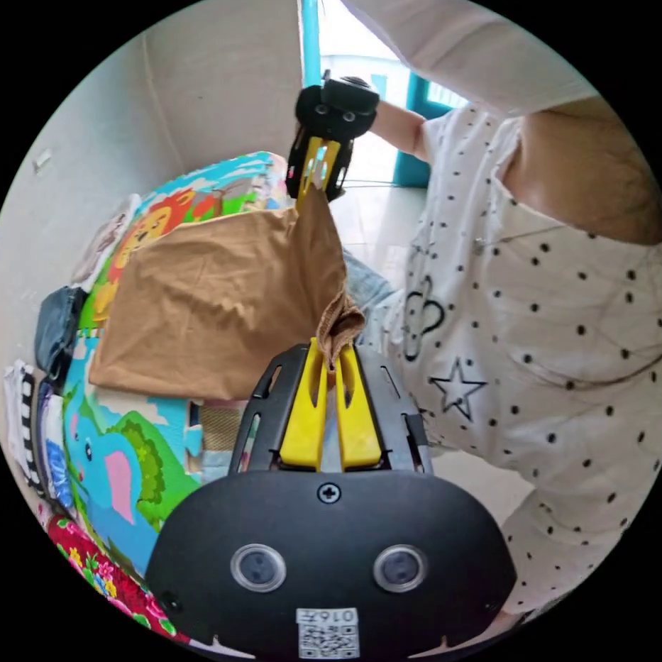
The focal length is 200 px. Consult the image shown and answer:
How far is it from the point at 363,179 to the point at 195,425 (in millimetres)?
2370

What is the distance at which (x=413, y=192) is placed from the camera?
1.696 metres

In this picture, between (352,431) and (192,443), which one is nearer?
(352,431)

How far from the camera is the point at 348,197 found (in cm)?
158.2

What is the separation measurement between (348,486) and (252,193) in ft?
2.254

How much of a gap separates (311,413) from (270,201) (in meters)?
0.673

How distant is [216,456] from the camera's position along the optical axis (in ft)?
0.954

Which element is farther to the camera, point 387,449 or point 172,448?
point 172,448

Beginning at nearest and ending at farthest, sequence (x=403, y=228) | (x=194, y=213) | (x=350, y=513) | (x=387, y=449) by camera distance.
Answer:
1. (x=350, y=513)
2. (x=387, y=449)
3. (x=194, y=213)
4. (x=403, y=228)

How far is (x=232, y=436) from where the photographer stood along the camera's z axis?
0.322 metres

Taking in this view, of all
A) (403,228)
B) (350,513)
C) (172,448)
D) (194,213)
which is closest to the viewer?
(350,513)

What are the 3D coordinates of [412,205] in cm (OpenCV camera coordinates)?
(77.2, -119.9, 160.3)

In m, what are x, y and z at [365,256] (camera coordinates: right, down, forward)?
(0.238, -0.513, 1.313)

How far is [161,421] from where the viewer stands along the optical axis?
0.270m

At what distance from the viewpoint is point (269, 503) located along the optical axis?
41 millimetres

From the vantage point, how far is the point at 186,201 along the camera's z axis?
51.5 cm

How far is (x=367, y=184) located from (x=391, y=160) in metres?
0.487

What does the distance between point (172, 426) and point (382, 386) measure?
38.9 cm

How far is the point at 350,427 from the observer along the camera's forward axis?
0.230 ft

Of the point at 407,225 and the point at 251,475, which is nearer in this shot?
the point at 251,475

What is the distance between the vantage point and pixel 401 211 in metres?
1.557

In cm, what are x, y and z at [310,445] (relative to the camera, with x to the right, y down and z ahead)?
(-0.7, 4.0, 6.4)

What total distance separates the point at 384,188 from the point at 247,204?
71.54 inches
